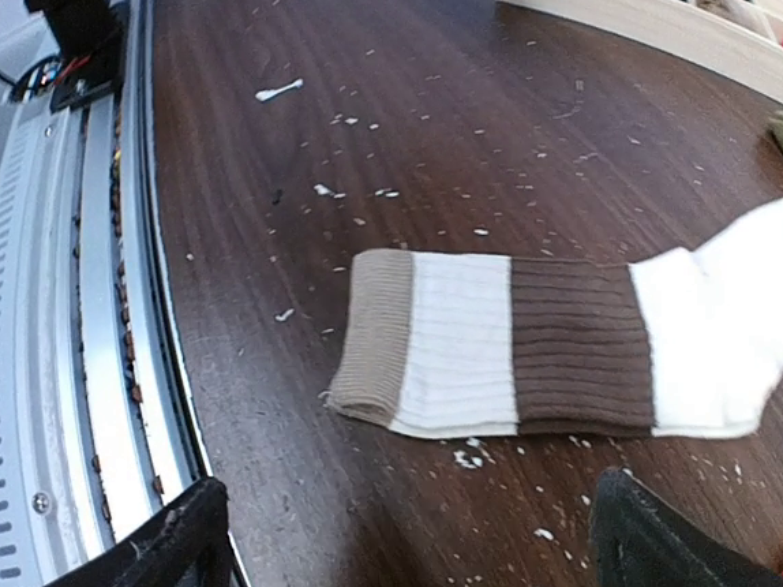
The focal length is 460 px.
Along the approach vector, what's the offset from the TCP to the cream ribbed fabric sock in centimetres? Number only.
9.0
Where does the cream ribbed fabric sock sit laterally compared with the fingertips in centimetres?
right 12.0
